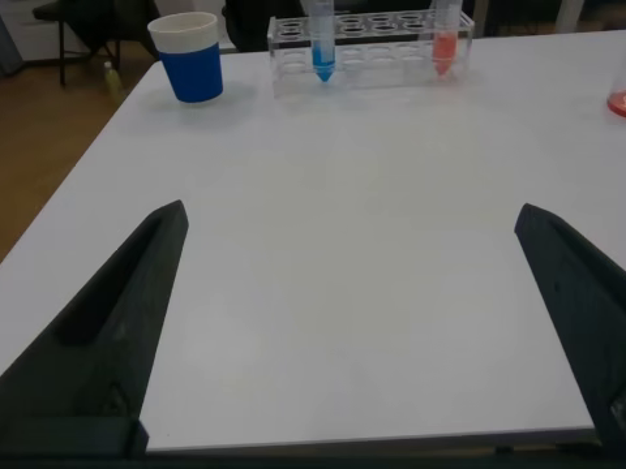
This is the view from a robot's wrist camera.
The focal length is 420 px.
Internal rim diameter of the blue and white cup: 2.7 inches
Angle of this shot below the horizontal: 43 deg
